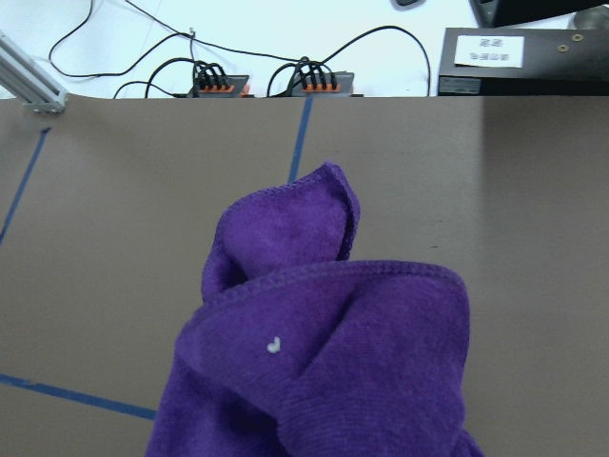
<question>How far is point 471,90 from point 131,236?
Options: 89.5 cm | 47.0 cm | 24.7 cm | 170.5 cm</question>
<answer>47.0 cm</answer>
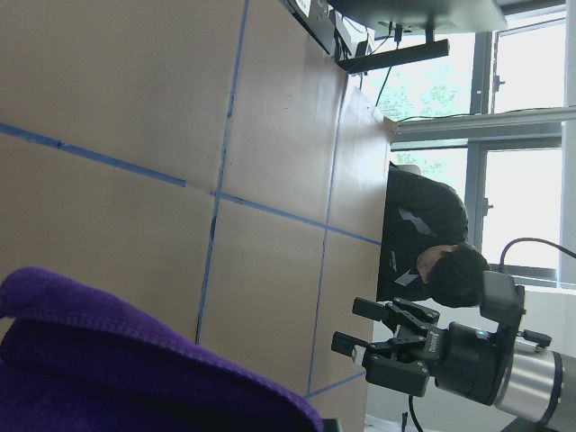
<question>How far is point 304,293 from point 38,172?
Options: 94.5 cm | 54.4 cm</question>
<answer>54.4 cm</answer>
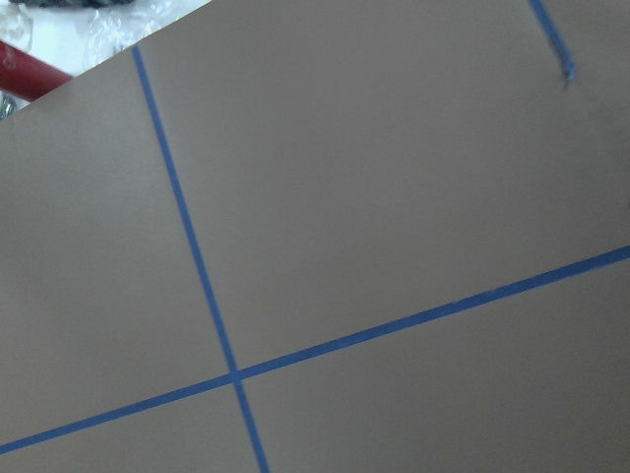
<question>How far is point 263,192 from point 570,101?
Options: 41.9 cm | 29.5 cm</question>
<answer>29.5 cm</answer>
